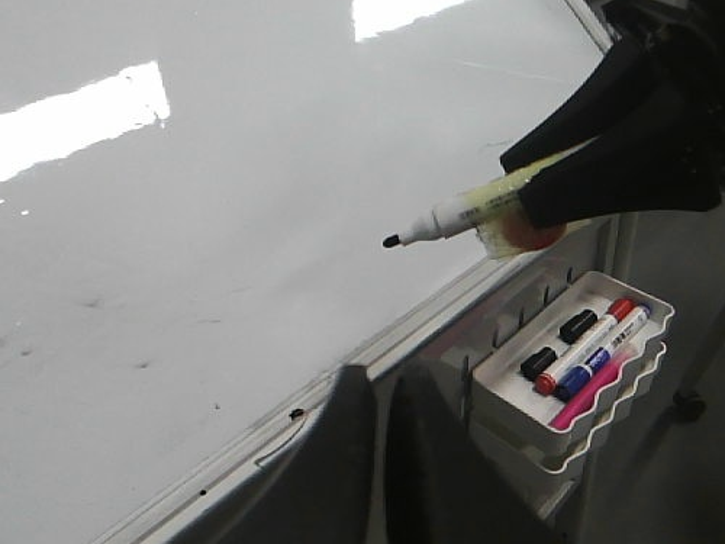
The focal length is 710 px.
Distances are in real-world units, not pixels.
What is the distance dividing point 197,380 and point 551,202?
6.73 inches

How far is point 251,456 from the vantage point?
1.051 ft

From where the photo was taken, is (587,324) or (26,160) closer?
(26,160)

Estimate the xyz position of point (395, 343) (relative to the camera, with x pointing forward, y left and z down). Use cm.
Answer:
(37.5, -1.7, 3.7)

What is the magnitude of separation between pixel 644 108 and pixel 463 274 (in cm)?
17.7

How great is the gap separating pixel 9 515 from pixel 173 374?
0.254 feet

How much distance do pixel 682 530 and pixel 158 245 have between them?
1272mm

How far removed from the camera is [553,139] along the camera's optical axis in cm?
28.5

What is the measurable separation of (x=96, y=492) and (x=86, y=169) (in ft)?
0.46

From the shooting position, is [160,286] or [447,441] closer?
[447,441]

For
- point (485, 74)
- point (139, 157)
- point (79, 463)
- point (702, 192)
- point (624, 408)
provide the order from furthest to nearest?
1. point (624, 408)
2. point (485, 74)
3. point (139, 157)
4. point (79, 463)
5. point (702, 192)

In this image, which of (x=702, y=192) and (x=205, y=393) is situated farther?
(x=205, y=393)

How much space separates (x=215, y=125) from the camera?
371 millimetres

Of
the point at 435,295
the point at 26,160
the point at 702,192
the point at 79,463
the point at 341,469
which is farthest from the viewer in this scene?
the point at 435,295

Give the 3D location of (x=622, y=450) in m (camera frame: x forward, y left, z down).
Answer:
(1.463, -0.523, 0.356)

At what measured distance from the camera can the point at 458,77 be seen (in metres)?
0.48

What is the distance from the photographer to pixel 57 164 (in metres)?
0.32

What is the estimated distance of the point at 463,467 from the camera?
0.275 feet

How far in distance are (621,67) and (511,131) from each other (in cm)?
21.3

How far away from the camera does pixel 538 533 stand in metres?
0.07

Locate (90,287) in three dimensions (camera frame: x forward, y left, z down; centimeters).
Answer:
(31.4, 11.6, 0.6)

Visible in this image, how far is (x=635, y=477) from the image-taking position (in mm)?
1411

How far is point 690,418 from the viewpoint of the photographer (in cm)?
151.3
